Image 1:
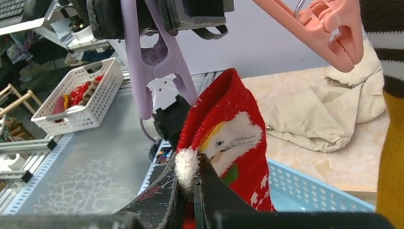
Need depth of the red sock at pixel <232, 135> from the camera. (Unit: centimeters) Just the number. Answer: 14.6
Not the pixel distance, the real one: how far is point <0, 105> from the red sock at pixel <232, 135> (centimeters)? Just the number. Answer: 272.1
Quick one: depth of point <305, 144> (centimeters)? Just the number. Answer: 58.6
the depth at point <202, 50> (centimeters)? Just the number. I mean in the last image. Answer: 88.5
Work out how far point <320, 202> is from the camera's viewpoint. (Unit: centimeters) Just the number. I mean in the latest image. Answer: 44.7
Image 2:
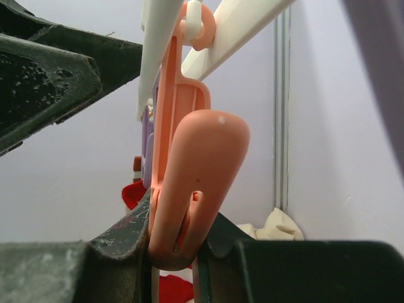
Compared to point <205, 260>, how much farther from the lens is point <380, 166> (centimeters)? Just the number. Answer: 41.4
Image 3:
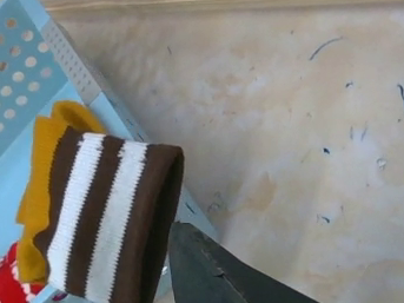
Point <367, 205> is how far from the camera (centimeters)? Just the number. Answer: 24.5
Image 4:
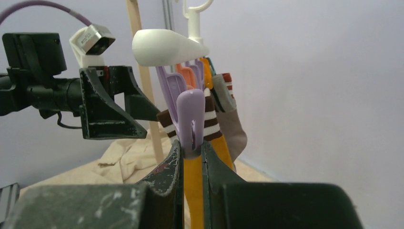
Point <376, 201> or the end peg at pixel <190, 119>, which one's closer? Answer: end peg at pixel <190, 119>
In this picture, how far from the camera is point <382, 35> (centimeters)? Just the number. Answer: 40.3
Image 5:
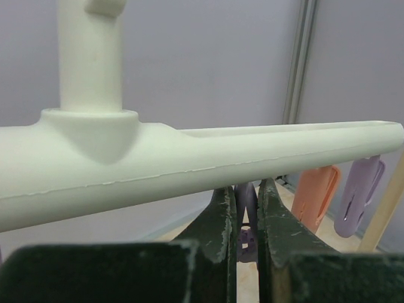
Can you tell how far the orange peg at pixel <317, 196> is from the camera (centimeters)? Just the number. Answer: 17.0
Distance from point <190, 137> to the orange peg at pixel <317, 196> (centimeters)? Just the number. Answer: 9.9
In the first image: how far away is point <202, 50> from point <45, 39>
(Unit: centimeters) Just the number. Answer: 268.6
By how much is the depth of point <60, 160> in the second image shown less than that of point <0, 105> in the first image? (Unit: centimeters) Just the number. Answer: 161.5
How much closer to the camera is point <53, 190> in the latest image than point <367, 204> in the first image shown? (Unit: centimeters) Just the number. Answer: 30.3
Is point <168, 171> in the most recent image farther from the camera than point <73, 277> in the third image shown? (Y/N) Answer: N
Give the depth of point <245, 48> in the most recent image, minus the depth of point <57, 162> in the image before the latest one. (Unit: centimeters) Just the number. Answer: -17.5
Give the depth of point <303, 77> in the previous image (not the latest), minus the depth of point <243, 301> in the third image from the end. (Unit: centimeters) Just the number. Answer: 46.4
